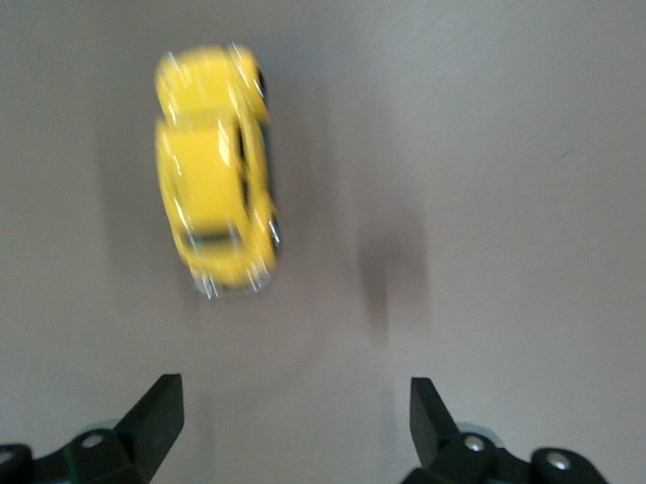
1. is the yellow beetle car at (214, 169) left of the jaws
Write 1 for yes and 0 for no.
1
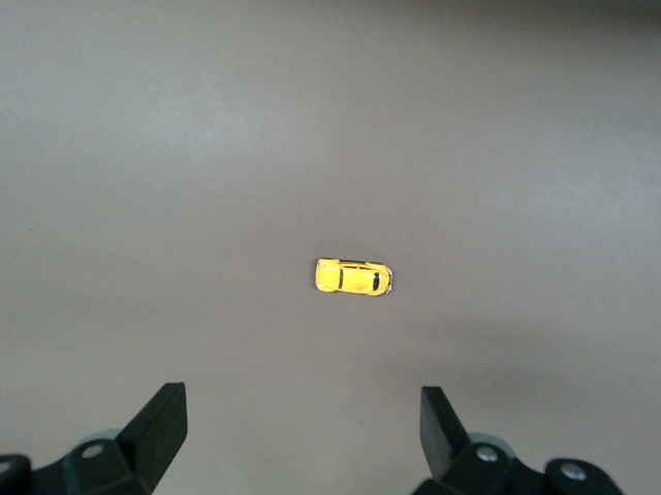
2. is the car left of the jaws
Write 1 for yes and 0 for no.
0
